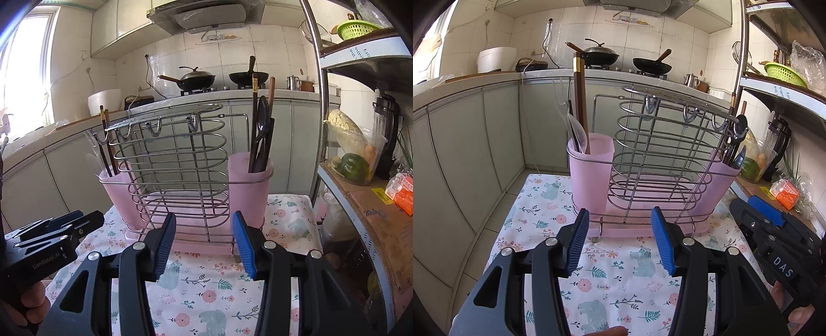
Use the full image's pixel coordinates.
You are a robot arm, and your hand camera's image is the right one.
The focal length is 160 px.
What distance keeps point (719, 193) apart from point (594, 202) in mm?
208

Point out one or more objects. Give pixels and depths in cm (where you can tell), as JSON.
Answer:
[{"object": "floral cloth", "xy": [619, 279], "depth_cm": 20.3}, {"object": "wire rack", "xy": [661, 160]}]

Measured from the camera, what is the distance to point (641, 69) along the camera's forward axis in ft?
3.437

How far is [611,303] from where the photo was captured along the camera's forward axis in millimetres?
166

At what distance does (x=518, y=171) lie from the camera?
1055 mm

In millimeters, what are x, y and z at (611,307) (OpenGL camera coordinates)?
(-12, -191, -161)

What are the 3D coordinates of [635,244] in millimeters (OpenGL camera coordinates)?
(30, -134, -265)

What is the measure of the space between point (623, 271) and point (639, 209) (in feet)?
0.383

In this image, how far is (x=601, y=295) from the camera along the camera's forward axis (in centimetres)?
17.6

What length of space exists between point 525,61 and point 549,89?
1.418 ft

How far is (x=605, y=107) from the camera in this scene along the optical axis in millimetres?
947

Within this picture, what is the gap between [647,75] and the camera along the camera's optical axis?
1.086m

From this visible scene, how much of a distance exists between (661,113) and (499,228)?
1.223 m

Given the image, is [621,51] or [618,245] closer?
[618,245]

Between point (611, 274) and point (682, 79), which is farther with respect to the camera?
point (682, 79)

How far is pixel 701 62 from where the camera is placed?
1.196m

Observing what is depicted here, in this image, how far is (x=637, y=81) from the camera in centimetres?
85.8

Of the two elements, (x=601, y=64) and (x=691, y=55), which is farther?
(x=691, y=55)
